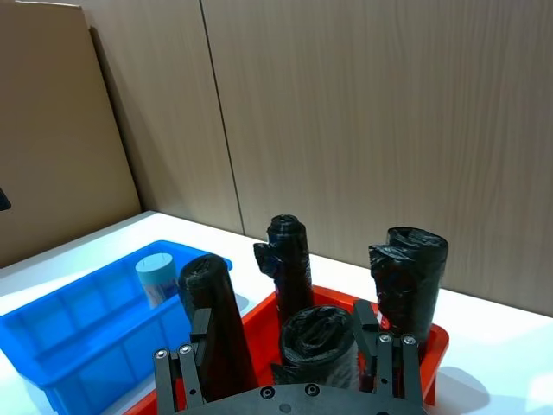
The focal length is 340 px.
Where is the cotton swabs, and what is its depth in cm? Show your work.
Position in the image: (158, 275)
Edge pixels: (142, 285), (175, 271)
Apparent size = sqrt((175 - 142)^2 + (285 - 271)^2) = 36 px
True size ≈ 4.5 cm
Depth = focal length * true size / apparent size = 340 * 4.5 / 36 = 42.5 cm
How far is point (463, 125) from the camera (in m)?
0.377
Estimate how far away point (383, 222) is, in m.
0.487
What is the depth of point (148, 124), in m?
0.802
